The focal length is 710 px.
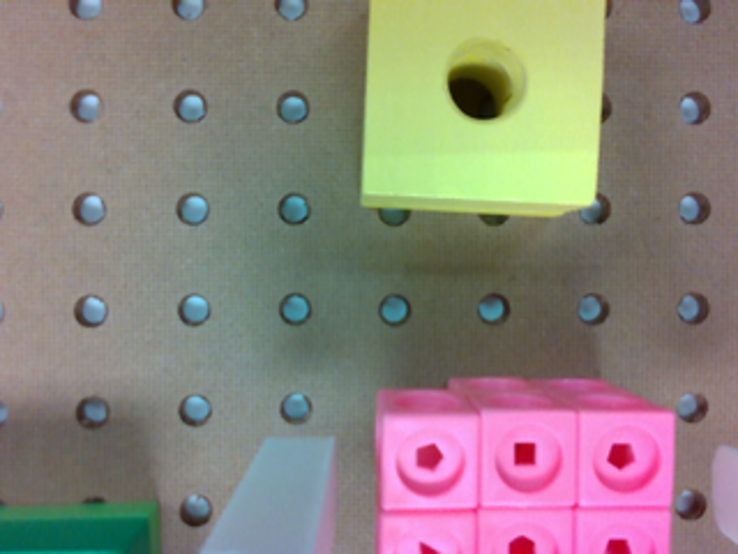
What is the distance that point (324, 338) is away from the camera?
17.9cm

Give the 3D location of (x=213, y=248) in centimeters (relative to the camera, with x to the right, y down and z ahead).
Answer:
(-4.0, -0.7, 17.8)

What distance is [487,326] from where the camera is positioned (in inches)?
7.10

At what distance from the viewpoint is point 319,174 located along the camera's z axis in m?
0.178

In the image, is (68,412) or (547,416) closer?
(547,416)

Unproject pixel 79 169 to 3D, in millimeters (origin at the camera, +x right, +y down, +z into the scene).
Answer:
(-72, -26, 177)

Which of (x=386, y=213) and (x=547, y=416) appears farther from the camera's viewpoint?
(x=386, y=213)

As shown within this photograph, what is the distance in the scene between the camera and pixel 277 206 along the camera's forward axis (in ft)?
0.585

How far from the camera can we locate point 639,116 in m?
0.180

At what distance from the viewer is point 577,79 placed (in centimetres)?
14.8

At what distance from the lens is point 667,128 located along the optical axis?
7.10 inches

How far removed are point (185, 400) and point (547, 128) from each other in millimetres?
109

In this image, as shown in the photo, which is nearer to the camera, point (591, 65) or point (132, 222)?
point (591, 65)

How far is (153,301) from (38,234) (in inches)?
1.29

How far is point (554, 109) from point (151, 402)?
0.119 metres

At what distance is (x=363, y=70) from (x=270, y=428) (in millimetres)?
93

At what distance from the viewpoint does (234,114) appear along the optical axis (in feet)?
0.582

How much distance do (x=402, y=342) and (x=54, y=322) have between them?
0.087m

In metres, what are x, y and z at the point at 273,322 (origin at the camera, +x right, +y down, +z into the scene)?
(-0.025, 0.012, 0.179)

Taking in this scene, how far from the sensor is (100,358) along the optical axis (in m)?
0.178

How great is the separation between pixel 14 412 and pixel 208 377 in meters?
0.049
